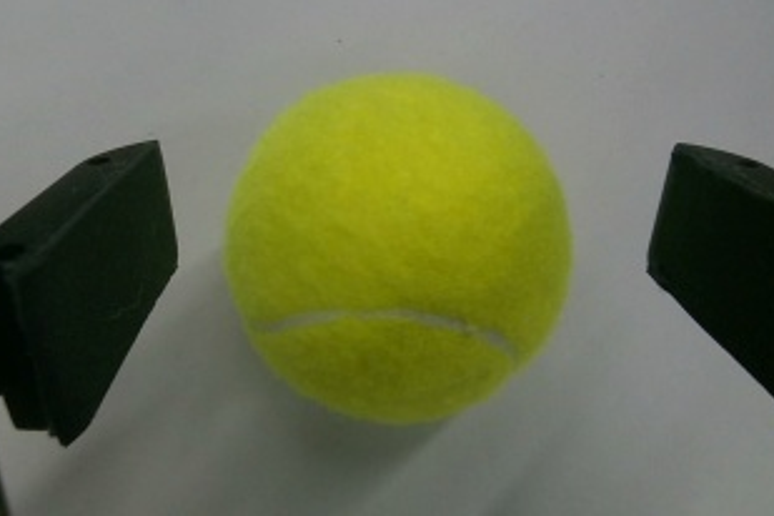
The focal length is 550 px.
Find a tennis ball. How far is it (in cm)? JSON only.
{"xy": [399, 246], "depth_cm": 7.7}
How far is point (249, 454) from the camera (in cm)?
12.0
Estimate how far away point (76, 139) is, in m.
0.133
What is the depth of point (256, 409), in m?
0.123
